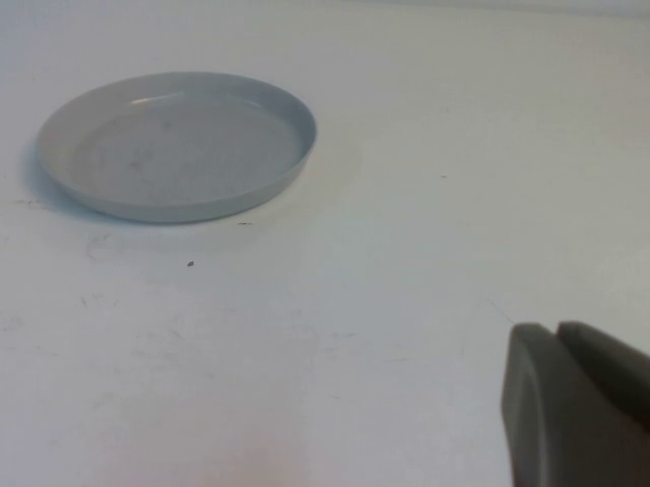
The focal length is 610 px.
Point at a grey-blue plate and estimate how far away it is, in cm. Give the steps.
Pixel: (296, 137)
Edge pixels: (37, 148), (311, 148)
Span in the image = 311 − 37 = 274 px
Real span ≈ 16.2 cm
Depth = focal length × real span ÷ span in the image = 610 × 16.2 ÷ 274 = 36.1 cm
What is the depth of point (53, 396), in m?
0.250
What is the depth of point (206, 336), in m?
0.277
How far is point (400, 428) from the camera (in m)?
0.245
